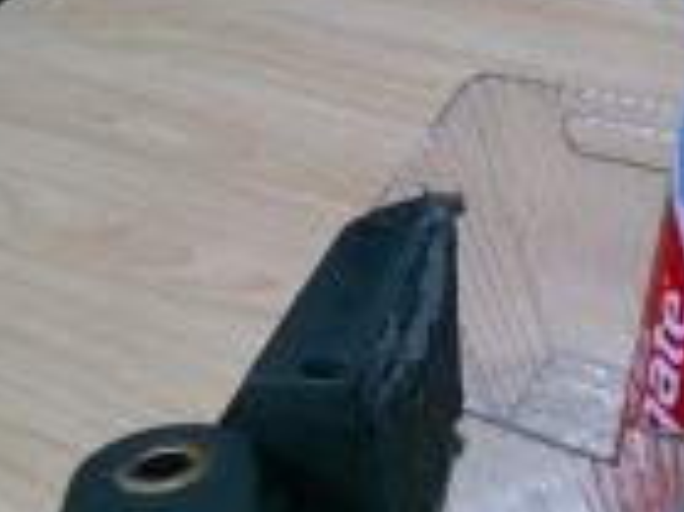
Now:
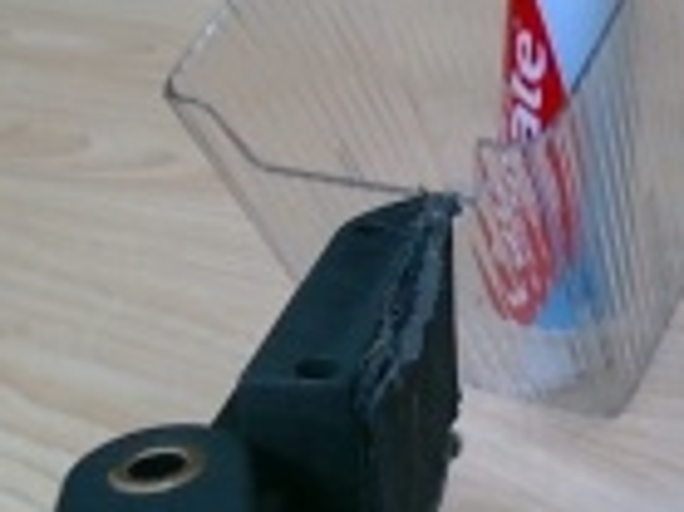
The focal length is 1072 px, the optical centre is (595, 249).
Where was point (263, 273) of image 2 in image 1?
hidden
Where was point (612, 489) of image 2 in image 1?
out of view
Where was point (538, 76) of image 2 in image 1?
[683, 335]
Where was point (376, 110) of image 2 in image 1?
[494, 292]
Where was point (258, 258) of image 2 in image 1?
hidden
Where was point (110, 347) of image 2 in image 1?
hidden
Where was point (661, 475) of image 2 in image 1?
out of view
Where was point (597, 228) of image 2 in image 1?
out of view
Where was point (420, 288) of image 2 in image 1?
on the gripper
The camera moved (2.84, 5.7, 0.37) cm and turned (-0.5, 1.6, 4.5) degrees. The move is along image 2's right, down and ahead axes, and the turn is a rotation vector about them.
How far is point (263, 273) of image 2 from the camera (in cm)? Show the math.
Match in image 1: hidden, so can't triangulate
Estimated depth ≈ 36.6 cm
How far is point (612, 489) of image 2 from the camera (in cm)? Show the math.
Match in image 1: out of view, so can't triangulate
Estimated depth ≈ 28.1 cm
